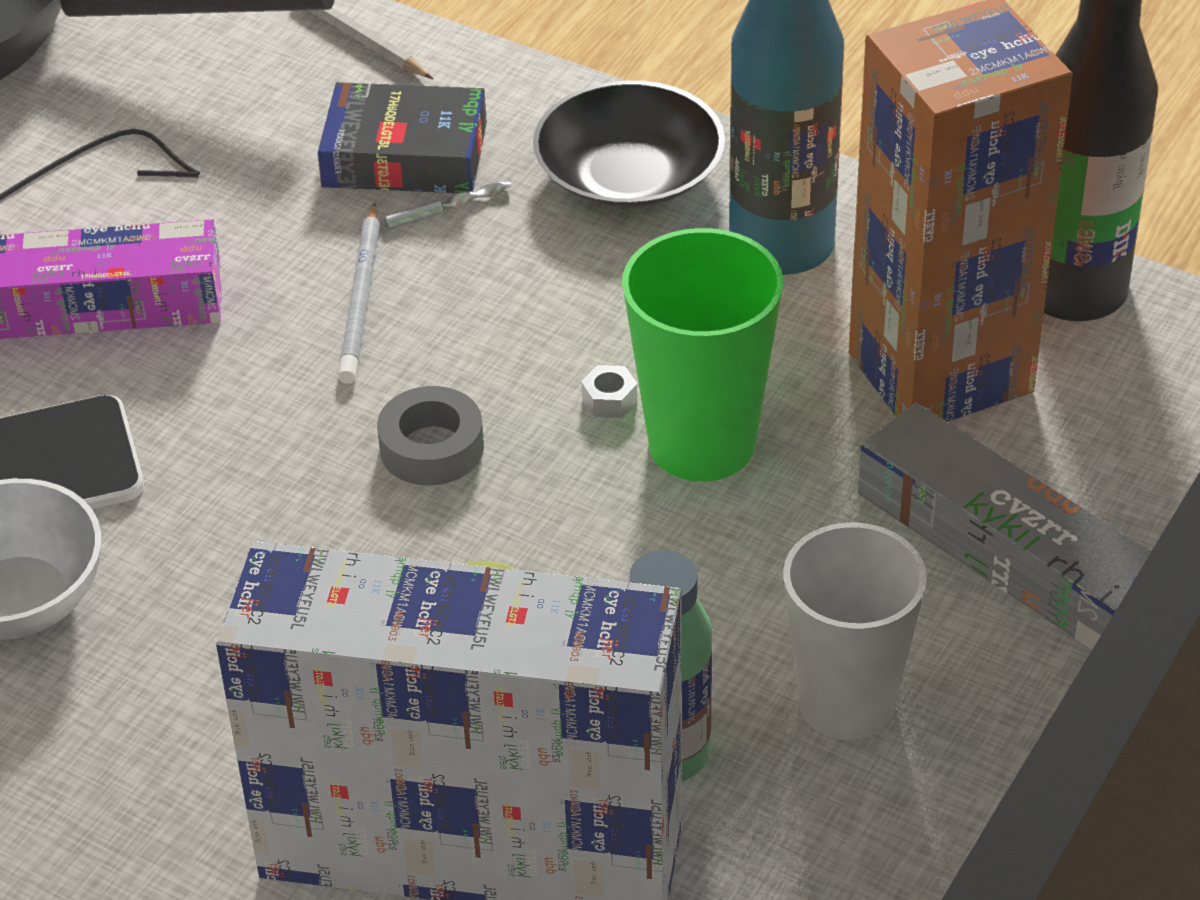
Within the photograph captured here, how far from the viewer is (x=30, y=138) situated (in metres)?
1.657

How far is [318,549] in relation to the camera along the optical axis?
1.192 m

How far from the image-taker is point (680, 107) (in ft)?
5.360

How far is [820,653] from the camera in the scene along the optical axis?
1.274 metres

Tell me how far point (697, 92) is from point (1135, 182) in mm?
1599

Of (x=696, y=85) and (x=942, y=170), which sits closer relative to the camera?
(x=942, y=170)

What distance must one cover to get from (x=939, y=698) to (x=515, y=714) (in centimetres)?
26.9

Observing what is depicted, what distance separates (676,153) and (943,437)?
0.989 ft

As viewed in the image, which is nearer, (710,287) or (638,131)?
(710,287)

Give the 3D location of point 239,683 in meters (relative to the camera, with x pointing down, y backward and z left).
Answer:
(0.098, -1.173, 0.151)

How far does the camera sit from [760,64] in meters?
1.459

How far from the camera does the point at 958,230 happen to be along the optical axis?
137.4 cm

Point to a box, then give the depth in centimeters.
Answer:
(455, 727), 117.0 centimeters

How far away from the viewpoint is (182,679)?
4.456 feet

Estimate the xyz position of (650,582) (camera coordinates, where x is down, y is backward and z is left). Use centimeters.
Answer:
(5.8, -123.2, -2.2)

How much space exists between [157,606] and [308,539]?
0.277 feet

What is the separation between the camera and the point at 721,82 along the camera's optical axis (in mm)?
3045

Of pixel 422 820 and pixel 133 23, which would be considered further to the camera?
pixel 133 23
